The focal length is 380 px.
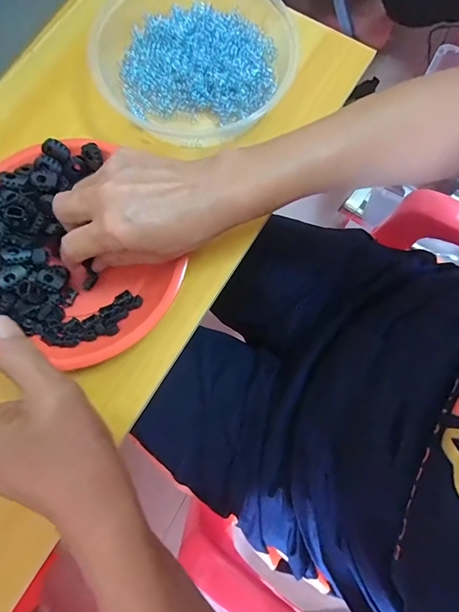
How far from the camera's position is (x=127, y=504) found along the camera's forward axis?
21.2 centimetres

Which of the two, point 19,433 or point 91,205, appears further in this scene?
point 91,205

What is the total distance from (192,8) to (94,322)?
0.326m

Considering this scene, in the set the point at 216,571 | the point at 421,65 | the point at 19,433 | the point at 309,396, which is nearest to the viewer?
the point at 19,433

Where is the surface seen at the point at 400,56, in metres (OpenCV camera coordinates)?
(0.477, -0.697, 1.027)

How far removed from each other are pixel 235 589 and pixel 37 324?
27.4cm

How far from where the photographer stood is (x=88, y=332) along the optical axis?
307 mm

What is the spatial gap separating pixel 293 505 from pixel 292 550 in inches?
1.73

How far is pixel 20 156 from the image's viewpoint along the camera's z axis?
328 mm

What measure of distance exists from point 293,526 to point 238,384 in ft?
0.500

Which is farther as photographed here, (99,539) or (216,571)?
(216,571)

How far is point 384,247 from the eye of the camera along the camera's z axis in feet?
1.518

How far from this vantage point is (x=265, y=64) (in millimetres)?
356

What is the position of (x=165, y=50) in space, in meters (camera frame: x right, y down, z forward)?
(-0.062, -0.250, 0.363)

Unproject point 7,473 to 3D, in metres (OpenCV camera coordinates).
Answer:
(-0.109, 0.082, 0.190)

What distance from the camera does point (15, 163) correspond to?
32.8 cm

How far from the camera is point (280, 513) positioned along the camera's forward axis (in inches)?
15.03

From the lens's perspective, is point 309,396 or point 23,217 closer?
point 23,217

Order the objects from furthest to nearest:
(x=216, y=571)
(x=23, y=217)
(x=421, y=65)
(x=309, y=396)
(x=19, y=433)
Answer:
(x=421, y=65) > (x=309, y=396) > (x=216, y=571) > (x=23, y=217) > (x=19, y=433)

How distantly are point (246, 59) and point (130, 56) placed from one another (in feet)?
0.385

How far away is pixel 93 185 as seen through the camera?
10.11 inches

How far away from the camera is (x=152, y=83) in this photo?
0.363m

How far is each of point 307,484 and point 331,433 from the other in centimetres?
5.6
